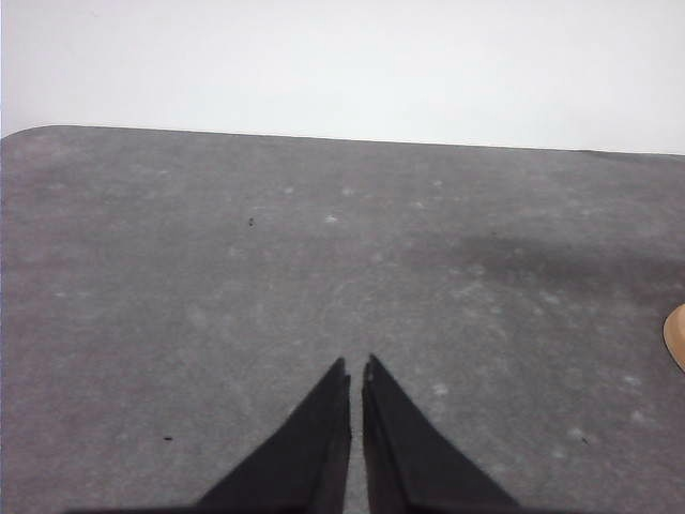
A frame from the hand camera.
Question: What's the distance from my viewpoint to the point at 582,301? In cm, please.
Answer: 38.4 centimetres

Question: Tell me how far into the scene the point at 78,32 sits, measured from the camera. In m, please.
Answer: 0.622 metres

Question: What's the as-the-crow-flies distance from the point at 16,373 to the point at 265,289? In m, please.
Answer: 0.161 metres

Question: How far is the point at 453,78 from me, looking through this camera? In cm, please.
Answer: 66.8 centimetres

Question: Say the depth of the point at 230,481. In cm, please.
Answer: 7.4 centimetres

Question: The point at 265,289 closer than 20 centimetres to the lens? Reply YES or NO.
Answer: NO

